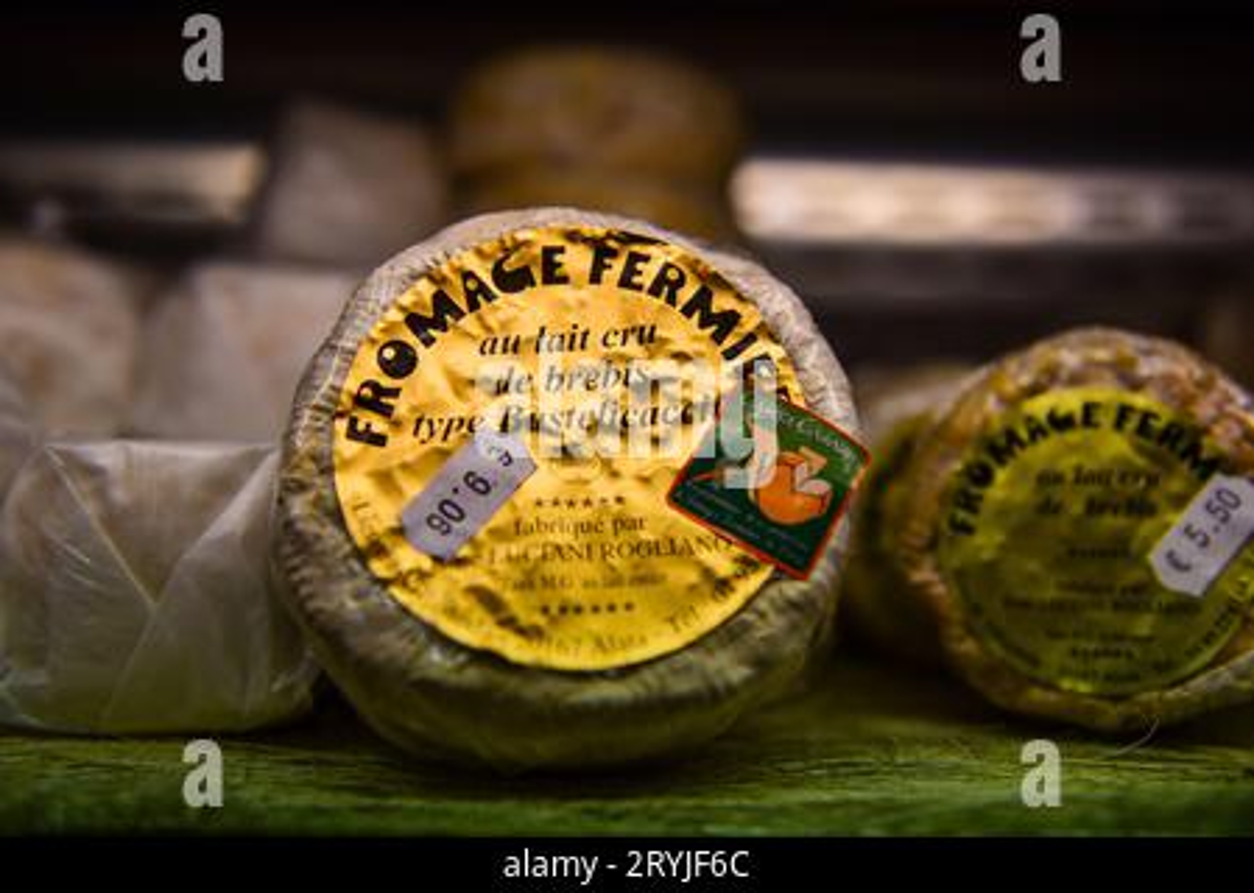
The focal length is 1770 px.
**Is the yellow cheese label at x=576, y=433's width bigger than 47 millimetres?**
Yes

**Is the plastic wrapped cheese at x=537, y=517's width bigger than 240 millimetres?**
No

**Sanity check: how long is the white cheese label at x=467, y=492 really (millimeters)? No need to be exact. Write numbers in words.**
Twenty-seven millimetres

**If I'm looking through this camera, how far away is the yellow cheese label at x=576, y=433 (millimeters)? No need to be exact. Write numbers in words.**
Three hundred twenty-one millimetres

